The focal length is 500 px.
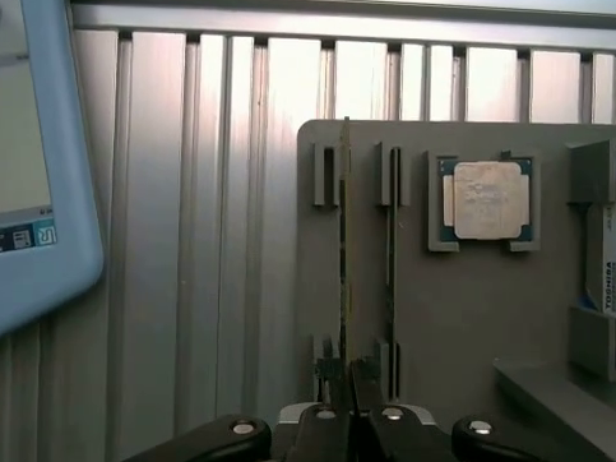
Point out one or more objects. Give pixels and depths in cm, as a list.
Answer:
- square silver processor [486,201]: 27.8 cm
- grey holder [471,327]: 29.4 cm

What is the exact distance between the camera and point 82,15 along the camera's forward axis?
289mm

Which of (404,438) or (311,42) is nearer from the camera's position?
(404,438)

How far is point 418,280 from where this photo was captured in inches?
11.48

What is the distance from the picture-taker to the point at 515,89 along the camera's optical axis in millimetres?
297

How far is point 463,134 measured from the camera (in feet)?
0.952

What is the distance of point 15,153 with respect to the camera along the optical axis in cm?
26.0

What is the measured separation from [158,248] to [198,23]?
0.134 metres

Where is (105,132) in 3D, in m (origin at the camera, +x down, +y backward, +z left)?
(-0.058, -0.291, 0.118)

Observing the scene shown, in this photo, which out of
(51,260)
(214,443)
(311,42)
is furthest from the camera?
(311,42)

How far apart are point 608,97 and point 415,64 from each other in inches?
4.79

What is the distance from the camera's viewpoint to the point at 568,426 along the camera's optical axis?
0.218 m

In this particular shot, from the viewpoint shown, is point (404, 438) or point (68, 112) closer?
point (404, 438)

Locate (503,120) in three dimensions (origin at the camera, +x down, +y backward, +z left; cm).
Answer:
(-6.6, -29.6, -11.7)

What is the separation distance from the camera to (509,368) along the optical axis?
29.3 centimetres

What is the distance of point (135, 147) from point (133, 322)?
102 mm

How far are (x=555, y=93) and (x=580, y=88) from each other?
1.8 cm

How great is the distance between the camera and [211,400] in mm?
299
